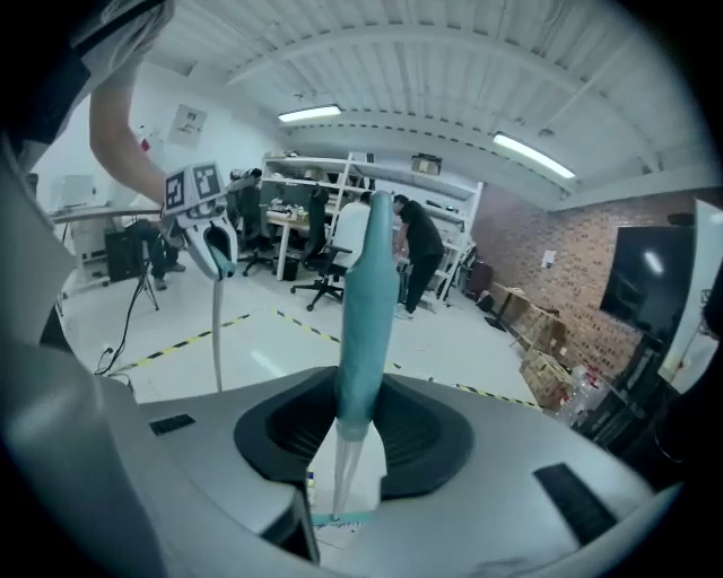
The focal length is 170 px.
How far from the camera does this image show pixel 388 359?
122.4 cm

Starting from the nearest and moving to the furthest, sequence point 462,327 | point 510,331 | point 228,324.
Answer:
point 228,324, point 462,327, point 510,331

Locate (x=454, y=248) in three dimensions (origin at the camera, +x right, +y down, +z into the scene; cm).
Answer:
(133.5, -50.2, 210.0)

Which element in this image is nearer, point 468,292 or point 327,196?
point 327,196

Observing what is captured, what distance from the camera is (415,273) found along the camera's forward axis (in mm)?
1794

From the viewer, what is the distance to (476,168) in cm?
219.8

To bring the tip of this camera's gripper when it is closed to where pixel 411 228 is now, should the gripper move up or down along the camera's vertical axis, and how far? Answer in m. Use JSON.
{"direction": "up", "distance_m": 0.669}

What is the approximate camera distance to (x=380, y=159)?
3484mm

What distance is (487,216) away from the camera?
181.89 inches

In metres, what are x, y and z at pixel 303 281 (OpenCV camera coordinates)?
(-0.692, -0.055, 2.171)

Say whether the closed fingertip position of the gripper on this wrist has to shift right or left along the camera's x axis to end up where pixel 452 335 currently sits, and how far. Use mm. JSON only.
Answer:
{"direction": "right", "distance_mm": 1171}

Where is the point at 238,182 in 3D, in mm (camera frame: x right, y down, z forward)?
(-1217, -1077, 1402)

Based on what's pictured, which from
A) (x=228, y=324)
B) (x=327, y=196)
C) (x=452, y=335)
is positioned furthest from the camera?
(x=452, y=335)

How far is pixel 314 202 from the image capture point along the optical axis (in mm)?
1439

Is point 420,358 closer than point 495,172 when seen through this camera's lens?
Yes

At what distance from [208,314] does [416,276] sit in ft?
6.525

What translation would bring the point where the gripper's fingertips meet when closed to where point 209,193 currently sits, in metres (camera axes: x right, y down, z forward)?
(-0.224, -0.199, 0.093)

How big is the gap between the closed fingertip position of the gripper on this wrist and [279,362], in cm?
104.2

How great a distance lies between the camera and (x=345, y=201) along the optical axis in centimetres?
263.6

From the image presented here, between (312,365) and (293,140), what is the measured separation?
4388mm

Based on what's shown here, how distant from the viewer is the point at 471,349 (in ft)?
5.410

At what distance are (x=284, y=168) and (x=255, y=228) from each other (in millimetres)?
2333

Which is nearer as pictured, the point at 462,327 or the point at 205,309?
the point at 205,309

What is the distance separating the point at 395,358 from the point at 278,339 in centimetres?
89.7

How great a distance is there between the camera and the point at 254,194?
154.6cm

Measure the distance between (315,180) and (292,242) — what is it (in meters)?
1.364

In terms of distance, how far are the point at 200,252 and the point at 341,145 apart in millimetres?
3740
